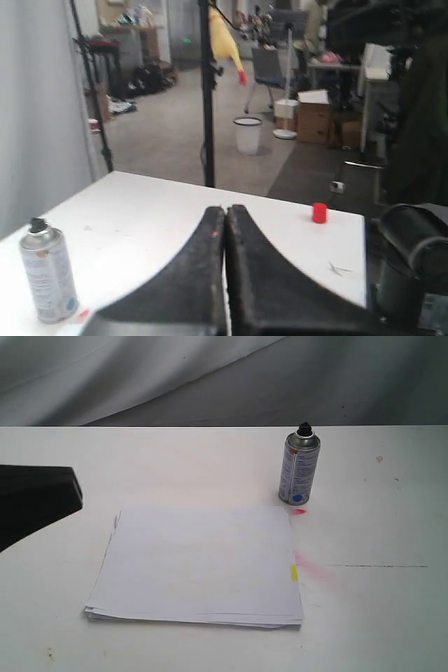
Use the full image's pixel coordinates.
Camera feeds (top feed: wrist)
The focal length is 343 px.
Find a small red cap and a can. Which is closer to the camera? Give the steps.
Small red cap: pixel (320, 212), depth ~ 77.4 cm
Can: pixel (48, 273), depth ~ 49.0 cm
Comparison: 49.0 < 77.4
Answer: can
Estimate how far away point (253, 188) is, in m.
2.525
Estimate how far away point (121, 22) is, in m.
4.214
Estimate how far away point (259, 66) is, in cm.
376.7
